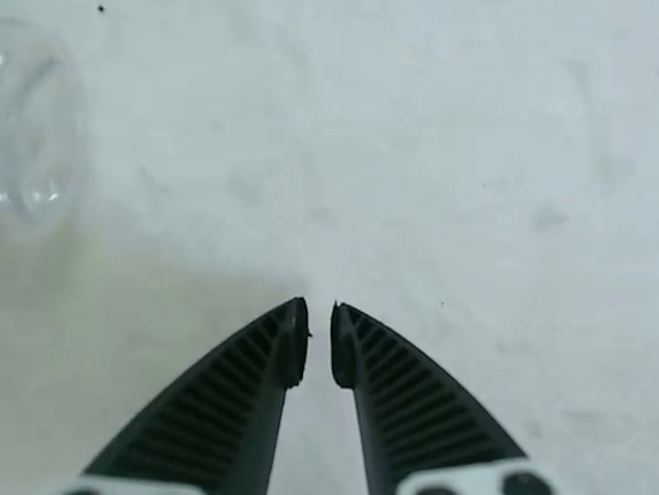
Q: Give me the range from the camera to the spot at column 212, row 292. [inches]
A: 5.8in
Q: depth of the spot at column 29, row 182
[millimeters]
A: 137mm
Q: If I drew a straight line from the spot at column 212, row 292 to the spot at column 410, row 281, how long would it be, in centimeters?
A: 5.4cm
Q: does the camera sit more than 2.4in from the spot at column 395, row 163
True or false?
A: true
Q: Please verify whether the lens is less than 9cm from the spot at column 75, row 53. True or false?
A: false
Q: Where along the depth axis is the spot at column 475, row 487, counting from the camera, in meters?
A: 0.077m
